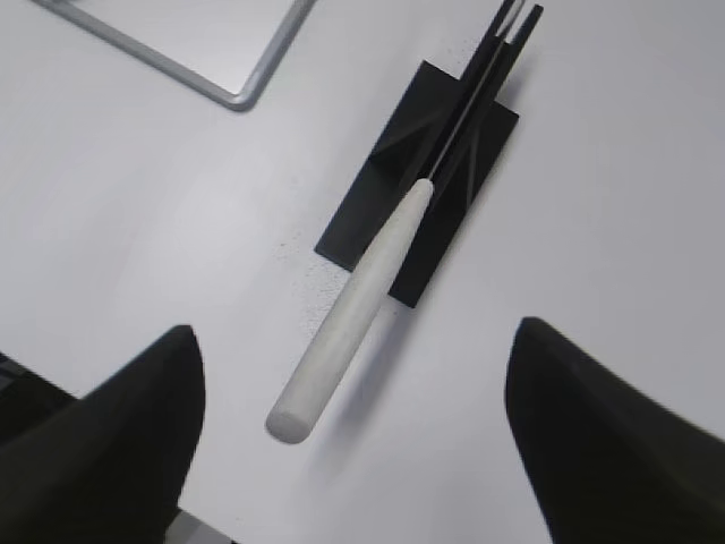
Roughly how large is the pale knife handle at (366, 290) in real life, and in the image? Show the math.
Actual size: about 12.8 cm
Edge pixels: (280, 440), (429, 181)
Apparent size = sqrt((429 - 280)^2 + (440 - 181)^2) = 299 px
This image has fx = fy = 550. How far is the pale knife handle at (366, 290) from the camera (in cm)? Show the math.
Distance from the camera = focal length * actual size / apparent size = 550 * 12.8 / 299 = 23.5 cm
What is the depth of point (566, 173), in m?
0.39
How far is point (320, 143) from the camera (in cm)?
38.8
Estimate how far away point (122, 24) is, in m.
0.38
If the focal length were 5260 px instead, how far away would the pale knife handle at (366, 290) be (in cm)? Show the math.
Distance from the camera = focal length * actual size / apparent size = 5260 * 12.8 / 299 = 225.2 cm
